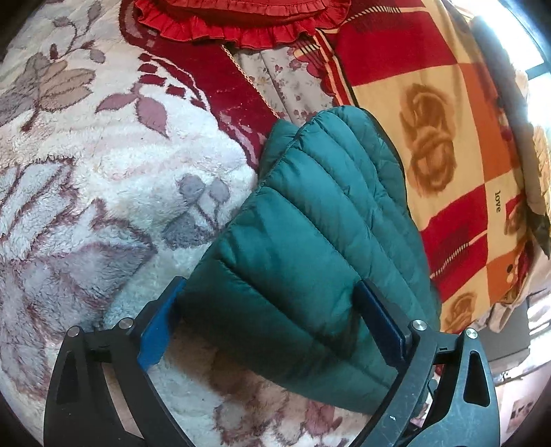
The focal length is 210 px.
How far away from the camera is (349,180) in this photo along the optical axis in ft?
0.45

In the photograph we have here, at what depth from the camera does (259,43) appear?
231mm

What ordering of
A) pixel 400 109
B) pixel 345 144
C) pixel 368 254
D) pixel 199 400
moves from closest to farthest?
pixel 199 400, pixel 368 254, pixel 345 144, pixel 400 109

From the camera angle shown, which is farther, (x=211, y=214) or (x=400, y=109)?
(x=400, y=109)

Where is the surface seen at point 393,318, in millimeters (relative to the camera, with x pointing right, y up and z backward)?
(52, -40, -74)

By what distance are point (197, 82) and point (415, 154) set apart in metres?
0.35

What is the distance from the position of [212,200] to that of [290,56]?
0.27 metres

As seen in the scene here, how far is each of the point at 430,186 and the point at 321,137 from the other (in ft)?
0.98

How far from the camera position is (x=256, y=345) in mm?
89

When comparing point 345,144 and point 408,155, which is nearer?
point 345,144

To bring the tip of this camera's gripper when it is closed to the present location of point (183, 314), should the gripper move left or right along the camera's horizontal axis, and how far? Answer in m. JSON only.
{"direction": "left", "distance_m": 0.046}

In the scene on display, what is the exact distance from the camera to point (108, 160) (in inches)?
3.90

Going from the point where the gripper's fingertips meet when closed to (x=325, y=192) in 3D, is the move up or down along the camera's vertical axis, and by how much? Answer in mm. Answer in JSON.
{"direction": "up", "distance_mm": 54}

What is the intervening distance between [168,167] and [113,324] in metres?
0.10

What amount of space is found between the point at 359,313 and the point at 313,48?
35.0 cm

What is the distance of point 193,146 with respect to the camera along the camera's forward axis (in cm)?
15.0

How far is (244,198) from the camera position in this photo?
171 millimetres

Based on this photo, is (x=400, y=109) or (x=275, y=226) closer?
(x=275, y=226)

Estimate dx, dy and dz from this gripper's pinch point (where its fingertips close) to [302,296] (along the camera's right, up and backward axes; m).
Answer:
(0.014, 0.001, 0.035)

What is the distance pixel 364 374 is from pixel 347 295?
0.06m

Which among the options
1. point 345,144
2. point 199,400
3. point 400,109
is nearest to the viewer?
point 199,400

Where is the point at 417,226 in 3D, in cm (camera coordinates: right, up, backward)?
(25.8, -0.2, -31.4)

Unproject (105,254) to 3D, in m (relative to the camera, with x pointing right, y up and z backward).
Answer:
(-0.080, -0.014, -0.077)

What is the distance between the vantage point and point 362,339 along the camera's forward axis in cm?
9.8

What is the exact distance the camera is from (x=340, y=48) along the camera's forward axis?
225mm

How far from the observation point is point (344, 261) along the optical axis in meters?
0.11

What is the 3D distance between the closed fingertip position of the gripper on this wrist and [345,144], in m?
0.12
